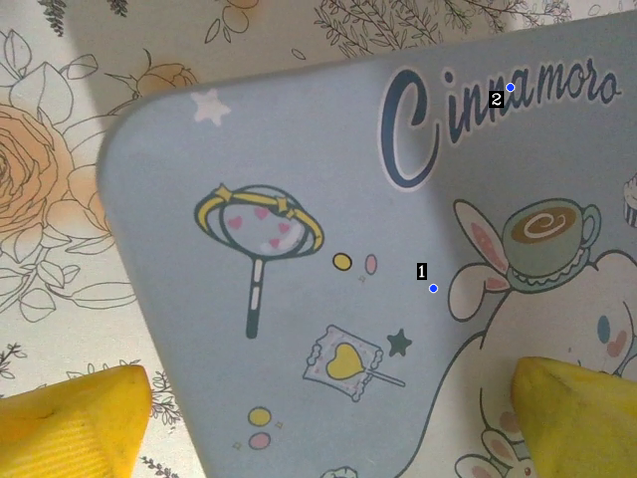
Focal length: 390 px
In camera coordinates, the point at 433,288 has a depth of 8.6 cm.
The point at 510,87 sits 8.9 cm from the camera.
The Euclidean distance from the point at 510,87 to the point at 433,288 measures 5.0 cm.
